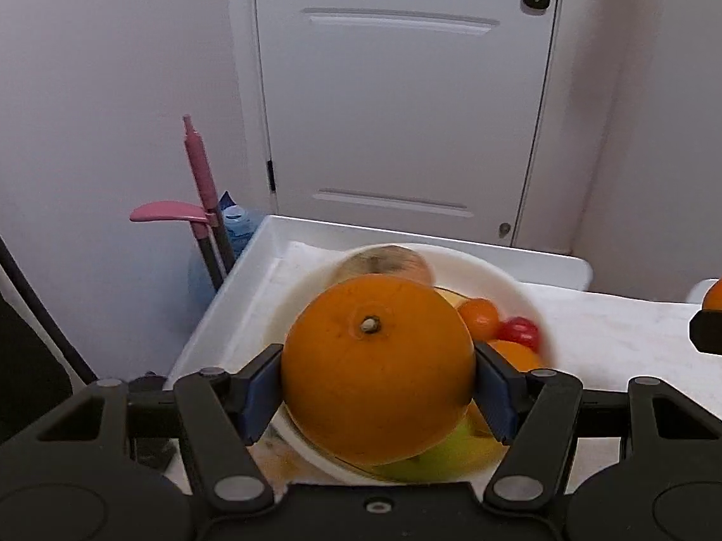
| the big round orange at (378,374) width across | 0.06 meters |
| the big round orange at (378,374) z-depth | 0.12 meters |
